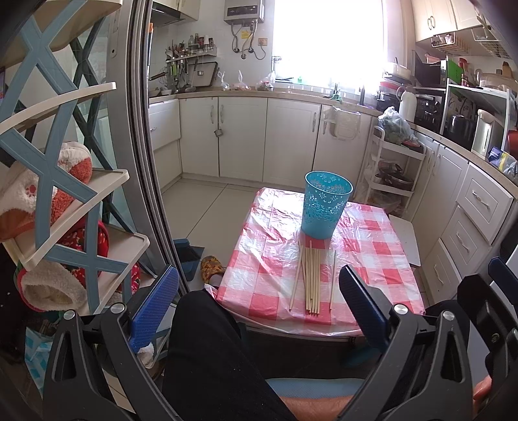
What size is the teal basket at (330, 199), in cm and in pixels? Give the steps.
True size ≈ 19.5 cm
Edges: (306, 234), (333, 173)
Size in pixels = √((333 − 306)² + (234 − 173)²) = 67 px
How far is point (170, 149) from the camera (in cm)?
144.7
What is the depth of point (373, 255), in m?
0.49
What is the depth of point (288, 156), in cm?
143.3
